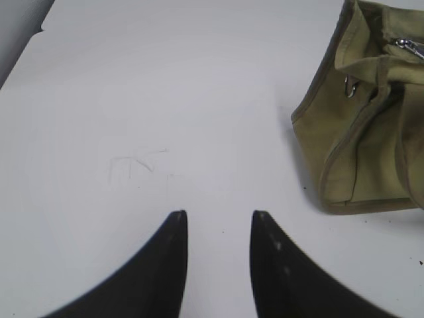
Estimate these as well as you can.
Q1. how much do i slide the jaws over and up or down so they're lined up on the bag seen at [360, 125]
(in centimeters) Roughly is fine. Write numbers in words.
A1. right: eight centimetres, up: two centimetres

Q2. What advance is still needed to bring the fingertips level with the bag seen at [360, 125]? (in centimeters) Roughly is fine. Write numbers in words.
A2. nine centimetres

